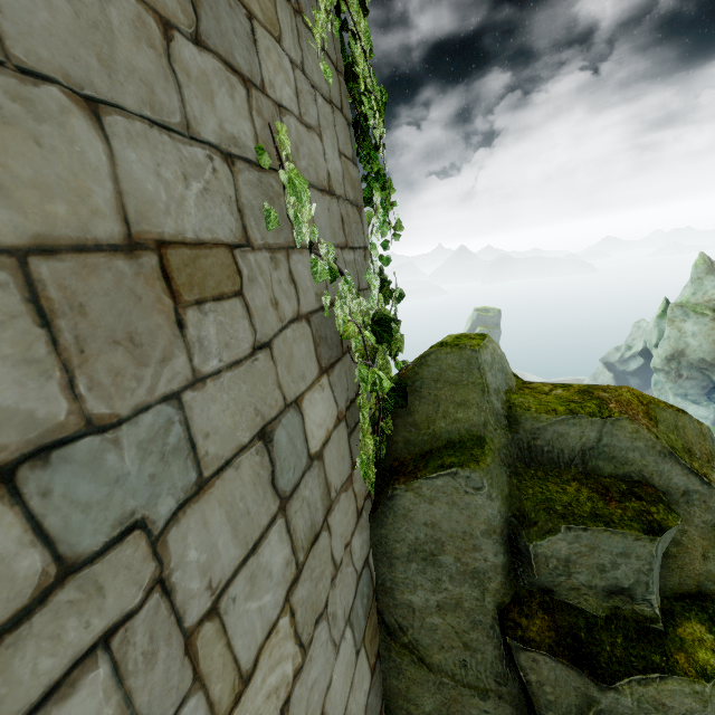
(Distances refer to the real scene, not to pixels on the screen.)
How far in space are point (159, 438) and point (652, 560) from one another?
2575 mm

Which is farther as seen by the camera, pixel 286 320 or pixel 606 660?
pixel 606 660

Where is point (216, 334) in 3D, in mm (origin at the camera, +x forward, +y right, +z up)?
(1233, -488, 79)

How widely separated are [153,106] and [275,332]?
87cm

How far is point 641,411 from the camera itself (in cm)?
243

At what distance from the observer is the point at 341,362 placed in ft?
7.90

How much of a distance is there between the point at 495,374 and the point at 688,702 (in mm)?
1919

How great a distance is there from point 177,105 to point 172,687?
5.60 ft

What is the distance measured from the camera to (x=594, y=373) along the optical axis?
78312 millimetres

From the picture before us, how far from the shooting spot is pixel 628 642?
1.96m

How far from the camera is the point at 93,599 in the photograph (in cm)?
78

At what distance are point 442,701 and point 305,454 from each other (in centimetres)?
220

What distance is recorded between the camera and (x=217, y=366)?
1223 mm

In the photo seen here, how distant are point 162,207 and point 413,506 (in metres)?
2.28

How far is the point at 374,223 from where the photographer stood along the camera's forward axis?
285 cm

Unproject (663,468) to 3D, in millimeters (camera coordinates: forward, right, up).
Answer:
(2295, 1961, -714)

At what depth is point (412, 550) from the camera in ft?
8.27

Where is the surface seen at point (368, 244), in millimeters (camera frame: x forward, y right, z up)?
(3365, 100, 1067)

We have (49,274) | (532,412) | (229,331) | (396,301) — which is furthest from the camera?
(396,301)

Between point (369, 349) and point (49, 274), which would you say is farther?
point (369, 349)

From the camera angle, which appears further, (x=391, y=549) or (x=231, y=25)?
(x=391, y=549)

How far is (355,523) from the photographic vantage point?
2.40 metres

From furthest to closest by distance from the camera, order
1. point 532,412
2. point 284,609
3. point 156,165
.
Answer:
point 532,412
point 284,609
point 156,165
